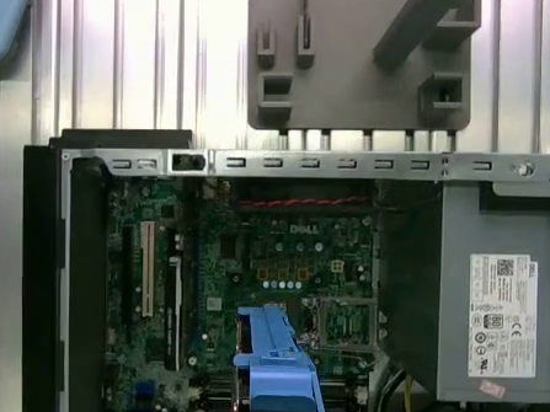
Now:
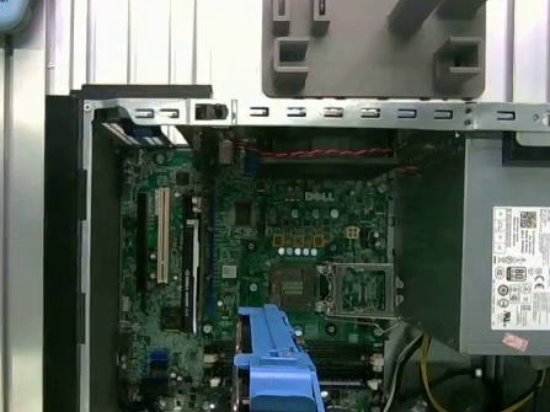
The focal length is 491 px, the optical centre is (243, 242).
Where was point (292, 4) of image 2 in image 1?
[276, 38]
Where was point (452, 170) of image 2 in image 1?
[431, 215]
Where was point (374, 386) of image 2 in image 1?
out of view
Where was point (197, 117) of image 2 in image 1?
[174, 167]
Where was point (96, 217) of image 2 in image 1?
[76, 260]
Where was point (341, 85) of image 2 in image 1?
[326, 118]
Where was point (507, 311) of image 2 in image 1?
[484, 358]
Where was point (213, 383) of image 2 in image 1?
out of view
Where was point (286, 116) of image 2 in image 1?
[262, 166]
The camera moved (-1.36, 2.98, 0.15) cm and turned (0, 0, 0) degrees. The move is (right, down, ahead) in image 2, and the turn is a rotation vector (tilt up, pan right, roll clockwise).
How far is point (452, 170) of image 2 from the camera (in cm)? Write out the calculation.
In image 1: (431, 215)
Lens distortion: small
Corrected for the turn = (431, 215) rotated by (0, 0, 0) degrees = (431, 215)
Disparity in y = 215 - 170 = 45 px
Pixels from centre = 215 - 242 = -27 px
Depth = (focal length * move down - pixels from centre * move ahead) / disparity = (491 * 2.98 - (-27) * 0.15) / 45 = (1463.18 - (-4.05)) / 45 = 1467.23 / 45 = 32.6 cm
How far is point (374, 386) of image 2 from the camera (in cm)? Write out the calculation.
In image 1: out of view, so can't triangulate
Estimated depth ≈ 42.9 cm
